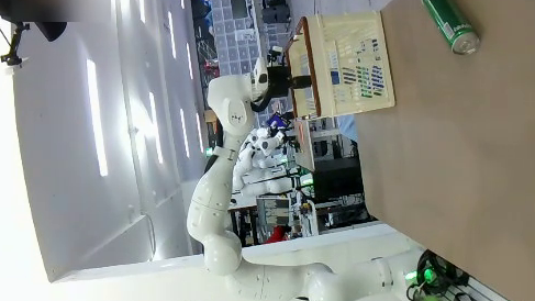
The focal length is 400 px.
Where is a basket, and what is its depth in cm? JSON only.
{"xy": [338, 51], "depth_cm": 90.8}
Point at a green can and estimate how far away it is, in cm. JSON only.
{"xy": [458, 31], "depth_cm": 53.2}
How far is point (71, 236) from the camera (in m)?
2.49
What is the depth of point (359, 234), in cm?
218.4
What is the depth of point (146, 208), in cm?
418.8
